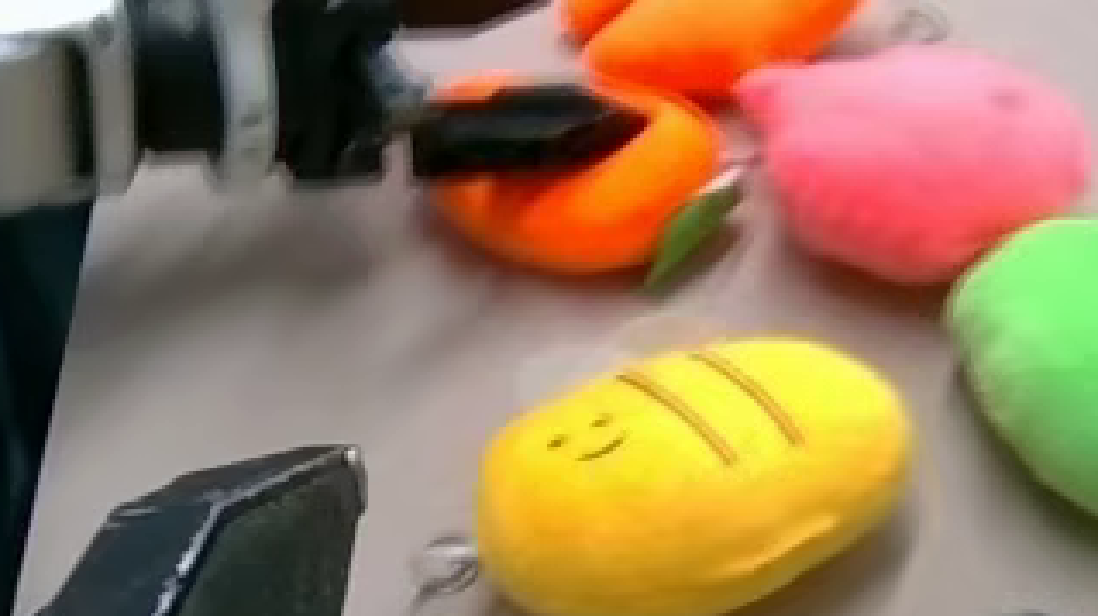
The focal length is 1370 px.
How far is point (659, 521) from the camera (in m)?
0.29
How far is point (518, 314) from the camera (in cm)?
39.8
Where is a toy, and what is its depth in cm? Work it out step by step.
Location: (679, 486)
Edge pixels: (483, 565), (900, 404)
Size in the image = √((900 - 483)² + (565 - 404)²) = 447 px
Physical size ≈ 10.4 cm
Depth = focal length × physical size / size in the image = 1370 × 10.4 / 447 = 31.9 cm
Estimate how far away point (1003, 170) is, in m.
0.38
